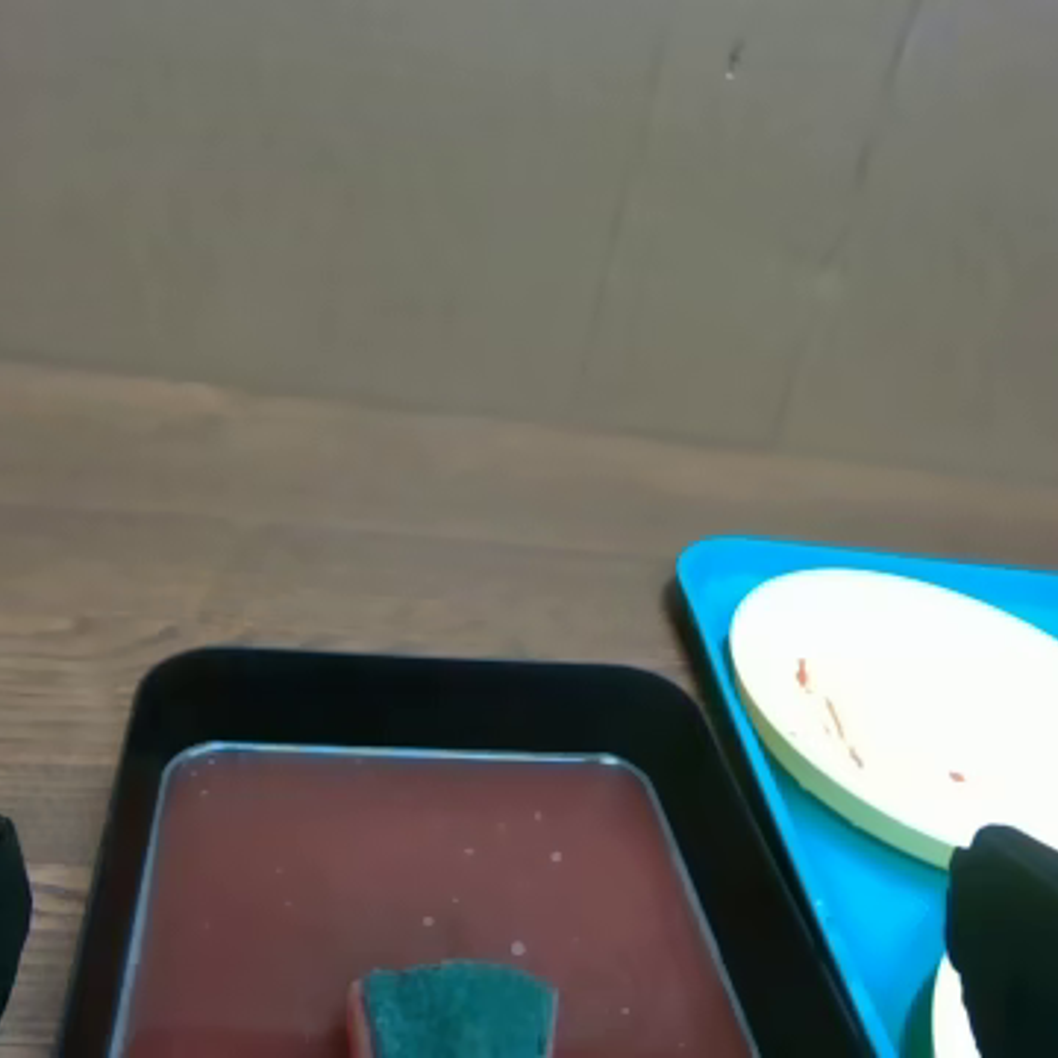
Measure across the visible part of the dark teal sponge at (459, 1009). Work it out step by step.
True size ≈ 5.1 cm
Edge pixels: (351, 1009), (556, 1009)
Apparent size = 556 − 351 = 205 px
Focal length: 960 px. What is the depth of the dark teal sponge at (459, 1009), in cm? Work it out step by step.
Distance = focal length × true size / apparent size = 960 × 5.1 / 205 = 23.9 cm
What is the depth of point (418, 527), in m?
0.487
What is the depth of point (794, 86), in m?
0.544
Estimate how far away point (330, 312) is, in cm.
57.5
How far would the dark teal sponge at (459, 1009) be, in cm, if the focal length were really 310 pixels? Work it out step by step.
Distance = focal length × true size / apparent size = 310 × 5.1 / 205 = 7.7 cm
